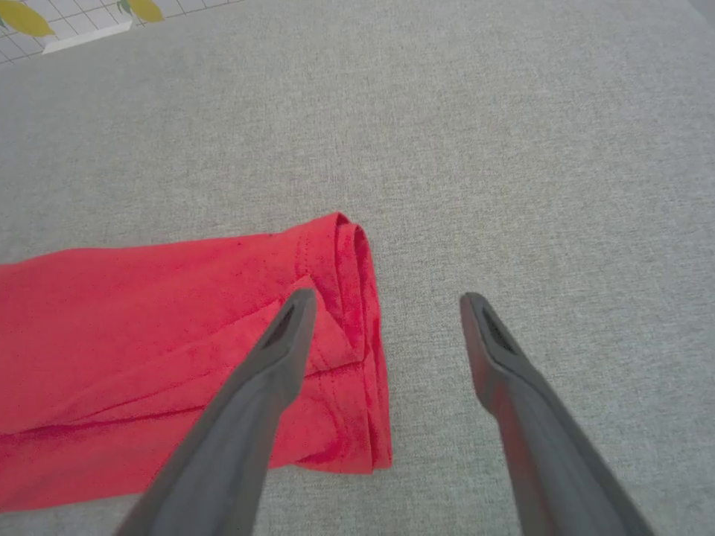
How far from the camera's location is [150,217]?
0.218 metres

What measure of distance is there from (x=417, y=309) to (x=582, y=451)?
11.4 cm

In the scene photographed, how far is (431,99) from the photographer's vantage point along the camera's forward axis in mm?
225

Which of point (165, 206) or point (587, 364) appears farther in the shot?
point (165, 206)

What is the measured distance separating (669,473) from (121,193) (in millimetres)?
312

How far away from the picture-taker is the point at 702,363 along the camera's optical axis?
0.149 meters

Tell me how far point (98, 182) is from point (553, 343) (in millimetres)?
278

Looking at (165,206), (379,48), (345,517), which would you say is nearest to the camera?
(345,517)

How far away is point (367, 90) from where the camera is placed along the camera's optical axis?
23.7 cm

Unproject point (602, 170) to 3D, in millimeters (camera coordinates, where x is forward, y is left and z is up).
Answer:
(191, -132, 52)

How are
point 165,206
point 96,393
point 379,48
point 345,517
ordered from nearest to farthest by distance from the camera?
1. point 345,517
2. point 96,393
3. point 165,206
4. point 379,48

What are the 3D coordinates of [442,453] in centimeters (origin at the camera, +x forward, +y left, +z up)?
(15.1, -3.6, -7.7)

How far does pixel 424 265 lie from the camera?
18.0 centimetres

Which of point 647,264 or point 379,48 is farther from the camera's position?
point 379,48

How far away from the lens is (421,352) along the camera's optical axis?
0.541ft

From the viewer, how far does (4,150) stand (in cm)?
27.3

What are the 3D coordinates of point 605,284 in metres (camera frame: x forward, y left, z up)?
(0.167, -0.116, -0.008)

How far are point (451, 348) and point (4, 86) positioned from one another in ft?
1.421

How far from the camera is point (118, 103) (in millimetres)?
274

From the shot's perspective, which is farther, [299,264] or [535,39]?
[535,39]

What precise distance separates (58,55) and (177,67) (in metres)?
0.144

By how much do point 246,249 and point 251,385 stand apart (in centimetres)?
12.2

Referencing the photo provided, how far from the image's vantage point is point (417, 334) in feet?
0.551
